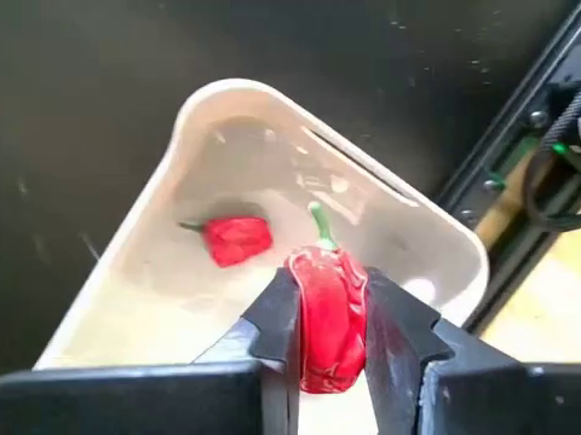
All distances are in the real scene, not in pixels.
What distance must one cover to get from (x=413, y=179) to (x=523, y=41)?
9.8 cm

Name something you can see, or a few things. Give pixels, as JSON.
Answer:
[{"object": "white bin", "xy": [208, 133]}]

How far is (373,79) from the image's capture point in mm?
212

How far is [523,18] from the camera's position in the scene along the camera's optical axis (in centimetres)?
21.4

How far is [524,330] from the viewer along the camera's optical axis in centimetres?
26.7

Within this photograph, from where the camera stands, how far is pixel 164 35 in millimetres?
194

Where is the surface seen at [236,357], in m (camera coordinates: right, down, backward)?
(-0.008, 0.021, -0.060)

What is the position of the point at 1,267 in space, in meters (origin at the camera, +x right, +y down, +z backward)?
(-0.154, 0.027, -0.213)

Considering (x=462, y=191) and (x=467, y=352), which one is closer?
(x=467, y=352)

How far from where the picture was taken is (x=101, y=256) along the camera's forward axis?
0.218 meters

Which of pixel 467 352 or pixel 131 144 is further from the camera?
pixel 131 144

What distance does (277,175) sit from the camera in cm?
21.5

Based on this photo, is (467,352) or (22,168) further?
(22,168)

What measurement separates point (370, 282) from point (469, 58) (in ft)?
0.588

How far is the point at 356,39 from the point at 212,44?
0.245 ft

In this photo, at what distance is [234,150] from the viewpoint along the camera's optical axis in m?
0.208

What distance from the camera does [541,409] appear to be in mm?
36

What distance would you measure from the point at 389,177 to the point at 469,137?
0.108m
